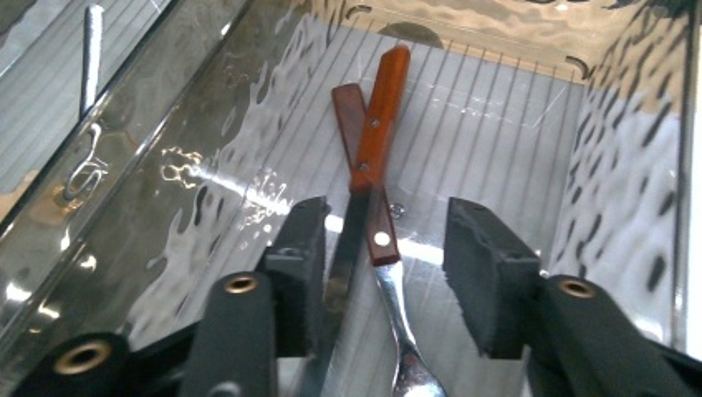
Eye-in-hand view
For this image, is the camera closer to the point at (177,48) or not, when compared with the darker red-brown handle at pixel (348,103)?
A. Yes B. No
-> A
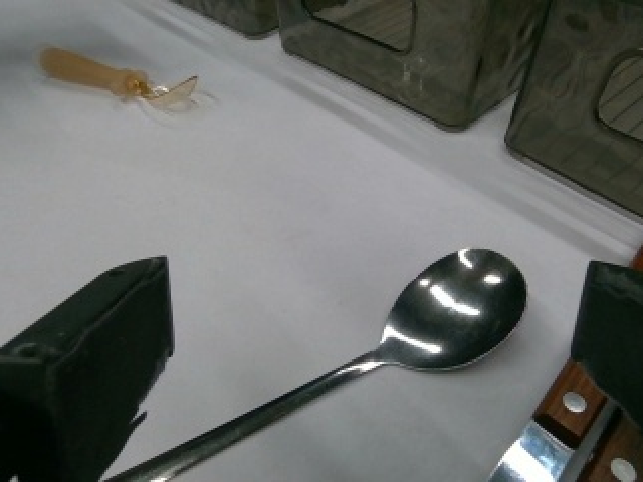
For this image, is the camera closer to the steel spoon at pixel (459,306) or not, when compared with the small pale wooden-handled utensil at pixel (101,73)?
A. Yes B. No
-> A
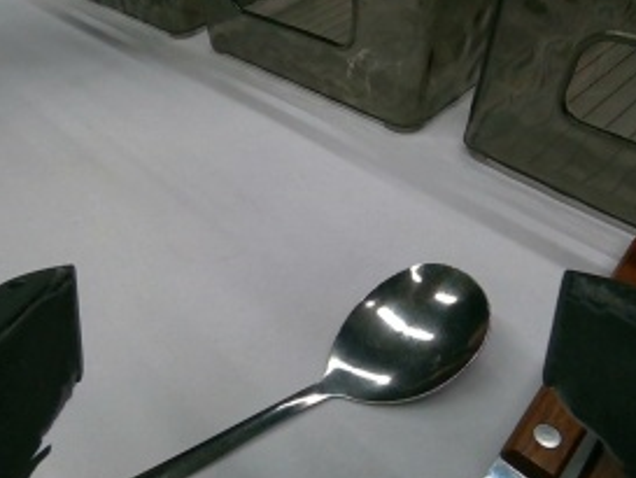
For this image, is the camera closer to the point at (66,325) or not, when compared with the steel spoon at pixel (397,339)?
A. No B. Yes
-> B
